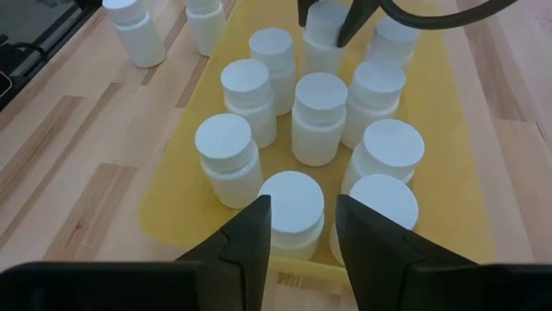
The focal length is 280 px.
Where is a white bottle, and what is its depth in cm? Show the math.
Pixel: (131, 21)
Edges: (120, 37), (152, 21)
Size in the image = √((152 - 120)² + (37 - 21)²) = 36 px
True size ≈ 3.8 cm
Depth = focal length · true size / size in the image = 280 · 3.8 / 36 = 29.6 cm
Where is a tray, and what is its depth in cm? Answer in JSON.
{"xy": [451, 201], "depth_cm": 17.3}
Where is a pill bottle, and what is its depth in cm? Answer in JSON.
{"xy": [294, 190], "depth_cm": 15.2}
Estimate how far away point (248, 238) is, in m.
0.070
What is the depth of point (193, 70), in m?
0.317
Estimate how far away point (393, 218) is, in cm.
14.1
